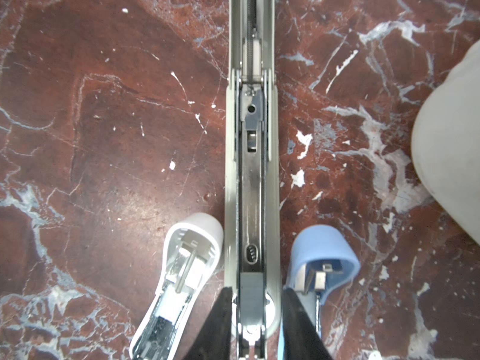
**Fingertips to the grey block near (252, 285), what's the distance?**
0.4 inches

